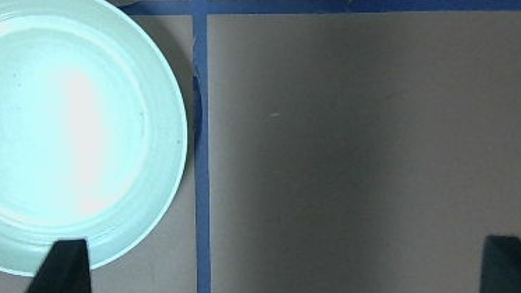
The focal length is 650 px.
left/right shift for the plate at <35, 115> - left 154 mm
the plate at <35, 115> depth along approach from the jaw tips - 278 mm
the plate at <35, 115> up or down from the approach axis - down
